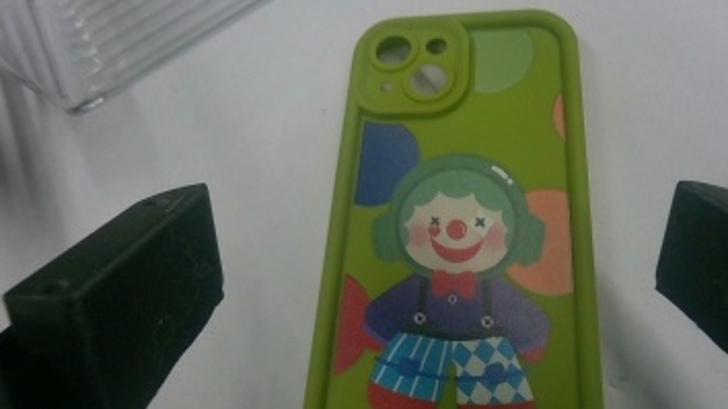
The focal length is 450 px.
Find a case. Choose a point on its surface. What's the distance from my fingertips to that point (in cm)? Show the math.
Where the fingertips would meet: pixel (441, 233), depth ≈ 11.2 cm
Case: pixel (455, 165), depth ≈ 13.7 cm
Ahead = object depth − fingertip depth = 13.7 − 11.2 = 2.5 cm
Right of the fingertips ≈ 0.6 cm
Down from the fingertips ≈ -1.9 cm
Total distance = √(ahead² + right² + down²) = √(2.5² + 0.6² + (-1.9)²) = 3.2 cm
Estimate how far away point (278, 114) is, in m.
0.17
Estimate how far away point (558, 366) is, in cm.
11.2
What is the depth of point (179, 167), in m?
0.17
